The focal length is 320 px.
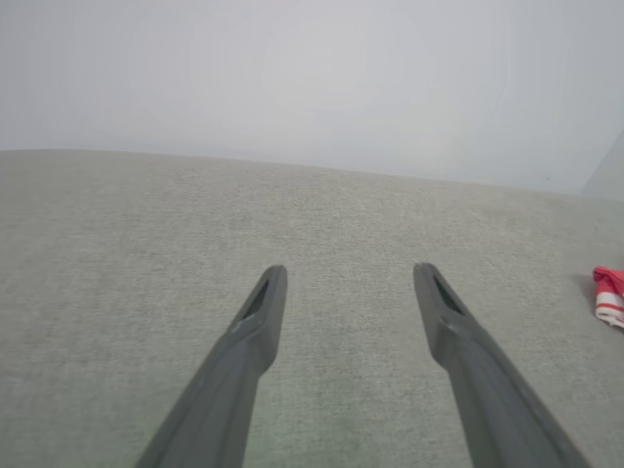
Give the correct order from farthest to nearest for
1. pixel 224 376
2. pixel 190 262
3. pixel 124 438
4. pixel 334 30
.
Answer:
1. pixel 334 30
2. pixel 190 262
3. pixel 124 438
4. pixel 224 376

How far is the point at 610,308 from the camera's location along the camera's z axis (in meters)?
0.201

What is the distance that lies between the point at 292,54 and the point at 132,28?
196mm

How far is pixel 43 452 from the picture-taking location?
13.4cm

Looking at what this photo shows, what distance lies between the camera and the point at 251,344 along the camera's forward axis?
7.7cm

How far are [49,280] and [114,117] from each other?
34.4cm

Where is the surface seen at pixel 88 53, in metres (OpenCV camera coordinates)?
(-0.279, -0.226, 0.413)

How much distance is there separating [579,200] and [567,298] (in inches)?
9.57

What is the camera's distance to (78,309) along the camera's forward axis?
0.611 ft

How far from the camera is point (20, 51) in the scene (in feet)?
1.328

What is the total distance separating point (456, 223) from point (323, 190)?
5.09 inches

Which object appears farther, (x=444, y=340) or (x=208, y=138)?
(x=208, y=138)

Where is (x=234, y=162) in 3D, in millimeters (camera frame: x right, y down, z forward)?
(-81, -76, 345)

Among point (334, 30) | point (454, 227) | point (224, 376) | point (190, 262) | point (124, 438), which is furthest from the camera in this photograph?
point (334, 30)

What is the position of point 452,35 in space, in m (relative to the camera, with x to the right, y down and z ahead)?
(0.204, -0.291, 0.430)

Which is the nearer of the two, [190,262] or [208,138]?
[190,262]

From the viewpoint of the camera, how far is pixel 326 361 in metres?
0.168

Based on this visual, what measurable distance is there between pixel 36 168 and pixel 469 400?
390mm

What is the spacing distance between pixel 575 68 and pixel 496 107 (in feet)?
0.489

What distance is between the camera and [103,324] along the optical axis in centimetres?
17.9

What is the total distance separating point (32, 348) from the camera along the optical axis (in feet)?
0.549

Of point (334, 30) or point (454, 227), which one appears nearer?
point (454, 227)

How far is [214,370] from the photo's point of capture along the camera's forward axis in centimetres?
7.0
